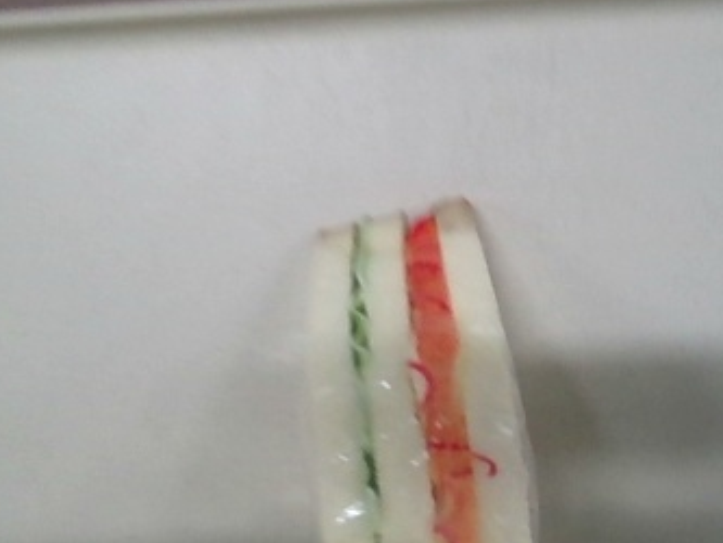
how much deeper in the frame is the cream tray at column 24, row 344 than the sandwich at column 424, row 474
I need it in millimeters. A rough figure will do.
77
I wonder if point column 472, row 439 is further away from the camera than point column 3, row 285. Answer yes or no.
No.
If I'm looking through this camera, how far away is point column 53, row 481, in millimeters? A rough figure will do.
268
